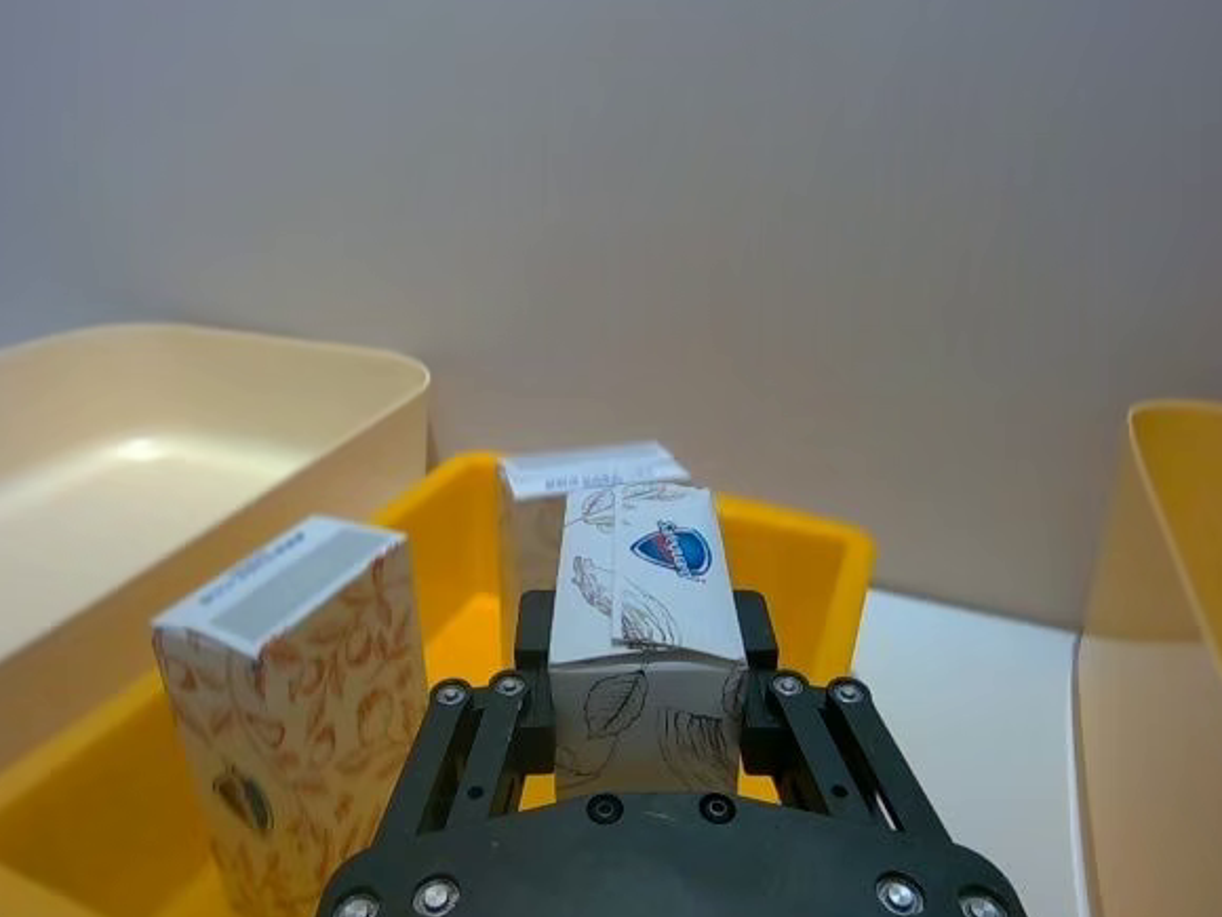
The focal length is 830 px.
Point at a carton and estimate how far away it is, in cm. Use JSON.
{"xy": [647, 646], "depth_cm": 15.1}
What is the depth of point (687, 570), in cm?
16.6
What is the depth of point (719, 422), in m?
0.41
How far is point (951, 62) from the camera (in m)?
0.32
